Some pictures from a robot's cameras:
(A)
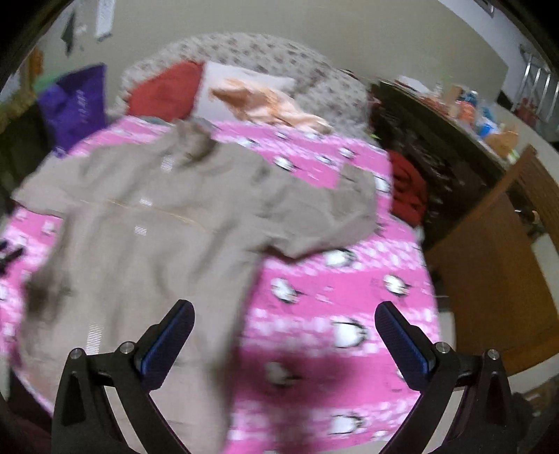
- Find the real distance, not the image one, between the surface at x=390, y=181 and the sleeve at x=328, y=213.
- approximately 28.2 cm
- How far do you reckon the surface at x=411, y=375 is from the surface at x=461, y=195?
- approximately 66.8 cm
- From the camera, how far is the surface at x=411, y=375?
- approximately 6.2 cm
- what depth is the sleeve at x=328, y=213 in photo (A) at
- approximately 39.5 cm
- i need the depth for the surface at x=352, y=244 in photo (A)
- approximately 36.4 cm
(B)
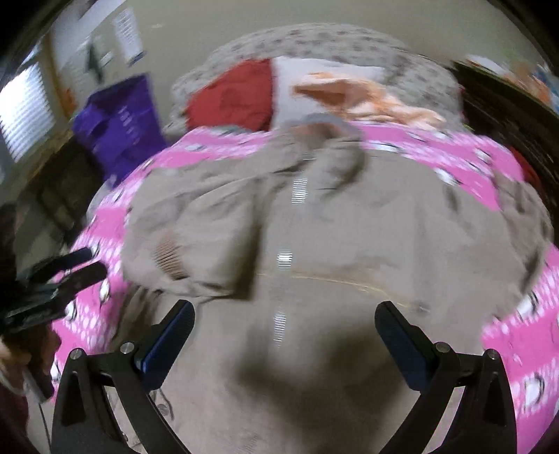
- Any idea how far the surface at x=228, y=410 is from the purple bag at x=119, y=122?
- approximately 74.5 cm
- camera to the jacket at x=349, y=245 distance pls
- approximately 20.6 cm
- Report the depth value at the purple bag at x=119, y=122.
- approximately 43.8 cm
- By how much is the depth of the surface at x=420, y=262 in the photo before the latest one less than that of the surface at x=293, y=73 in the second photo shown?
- 20.4 cm
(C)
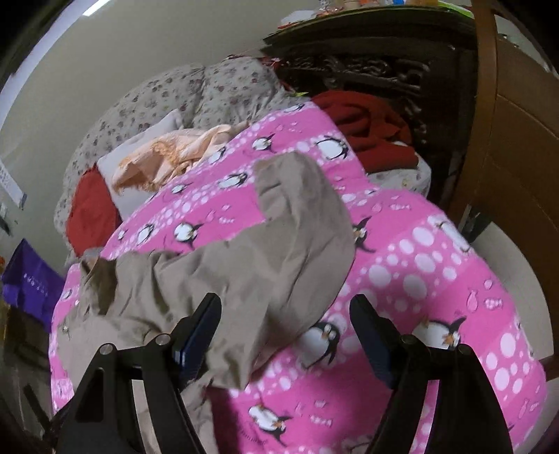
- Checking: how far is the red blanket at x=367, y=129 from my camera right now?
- approximately 37.8 cm
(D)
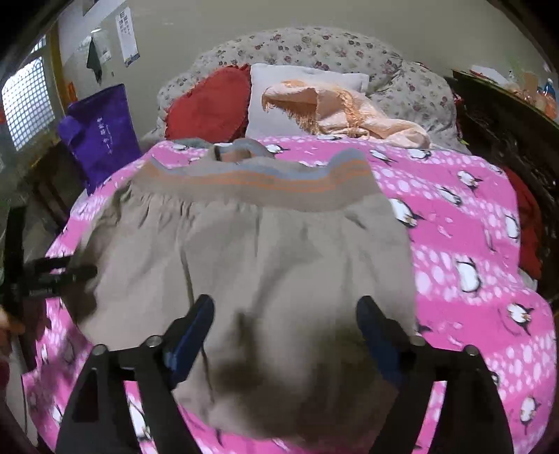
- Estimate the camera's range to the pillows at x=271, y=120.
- approximately 57.6 cm
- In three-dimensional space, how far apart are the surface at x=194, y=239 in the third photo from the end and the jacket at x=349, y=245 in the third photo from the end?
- approximately 17.0 cm
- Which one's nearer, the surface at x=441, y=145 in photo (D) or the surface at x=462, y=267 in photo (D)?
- the surface at x=462, y=267 in photo (D)
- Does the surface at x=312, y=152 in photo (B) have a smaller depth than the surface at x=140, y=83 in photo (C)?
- yes
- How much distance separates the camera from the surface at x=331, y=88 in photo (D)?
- approximately 44.0 cm
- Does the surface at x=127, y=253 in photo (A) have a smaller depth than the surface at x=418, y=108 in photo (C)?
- yes
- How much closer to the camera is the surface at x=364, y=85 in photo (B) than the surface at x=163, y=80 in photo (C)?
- 9.8 cm
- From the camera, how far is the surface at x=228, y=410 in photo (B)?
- approximately 14.4 cm
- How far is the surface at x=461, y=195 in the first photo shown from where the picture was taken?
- approximately 47.6 cm
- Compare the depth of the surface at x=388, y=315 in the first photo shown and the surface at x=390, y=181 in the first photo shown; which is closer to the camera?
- the surface at x=388, y=315 in the first photo shown
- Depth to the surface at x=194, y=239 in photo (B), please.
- approximately 23.4 cm
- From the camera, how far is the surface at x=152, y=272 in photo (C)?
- approximately 23.1 cm
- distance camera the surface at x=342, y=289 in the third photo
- approximately 18.8 cm
